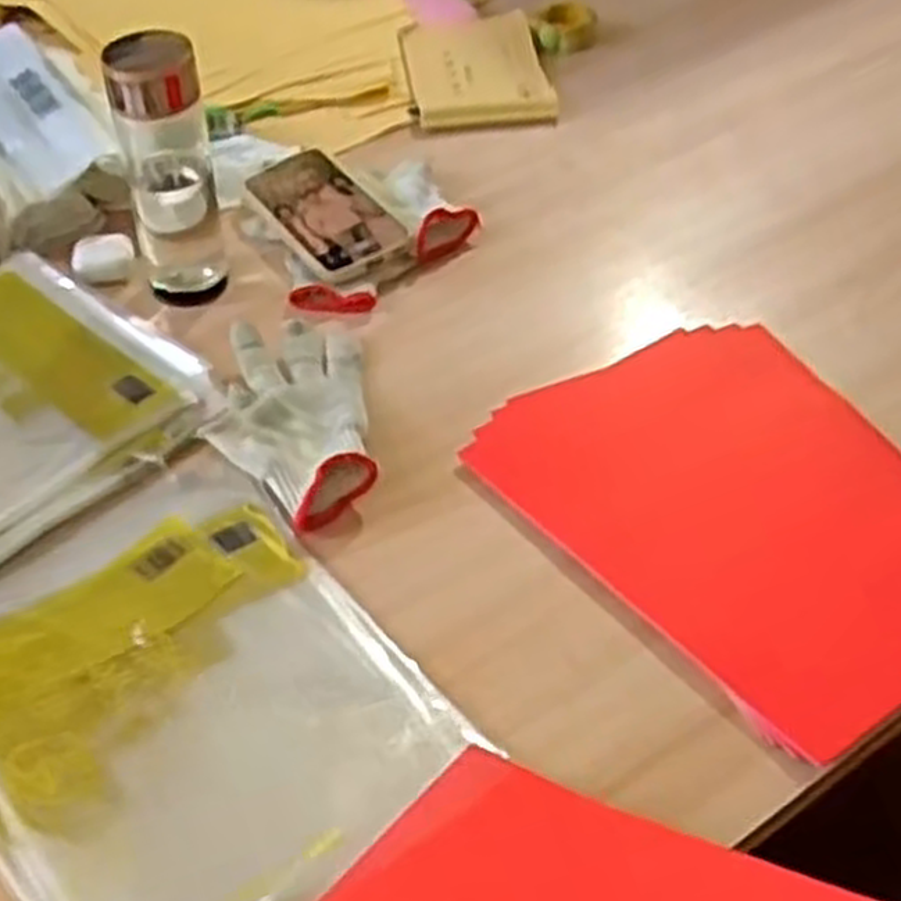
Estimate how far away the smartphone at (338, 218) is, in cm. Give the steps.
Edges: (286, 156), (374, 282)
Real span parallel to the image plane ≈ 12.8 cm
Span in the image = √((374 - 286)² + (282 - 156)²) = 154 px
Focal length ≈ 1070 px
Depth = focal length × real span / span in the image = 1070 × 12.8 / 154 = 88.9 cm
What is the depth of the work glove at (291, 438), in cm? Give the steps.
Edges: (296, 318), (296, 532)
Real span parallel to the image plane ≈ 14.6 cm
Span in the image = 532 - 318 = 214 px
Depth = focal length × real span / span in the image = 1070 × 14.6 / 214 = 73.0 cm
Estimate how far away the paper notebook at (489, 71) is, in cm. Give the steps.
Edges: (410, 95), (548, 75)
Real span parallel to the image plane ≈ 13.6 cm
Span in the image = √((548 - 410)² + (95 - 75)²) = 139 px
Depth = focal length × real span / span in the image = 1070 × 13.6 / 139 = 104.7 cm
